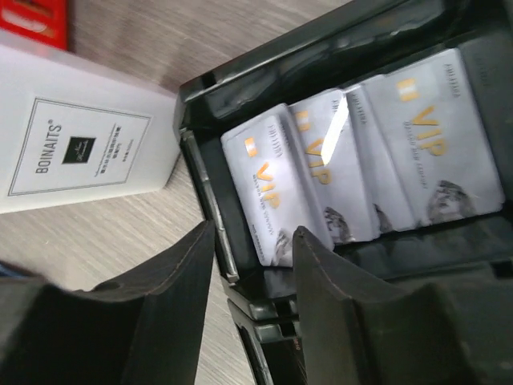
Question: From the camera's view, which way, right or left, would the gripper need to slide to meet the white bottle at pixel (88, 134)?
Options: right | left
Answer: left

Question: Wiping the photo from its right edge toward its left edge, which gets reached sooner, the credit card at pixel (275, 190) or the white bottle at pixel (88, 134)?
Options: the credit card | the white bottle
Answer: the credit card

